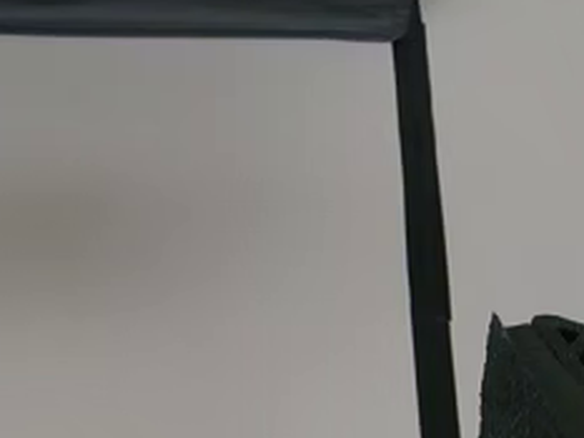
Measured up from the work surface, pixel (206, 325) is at 0.0 centimeters.
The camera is 43.2 centimeters above the work surface.
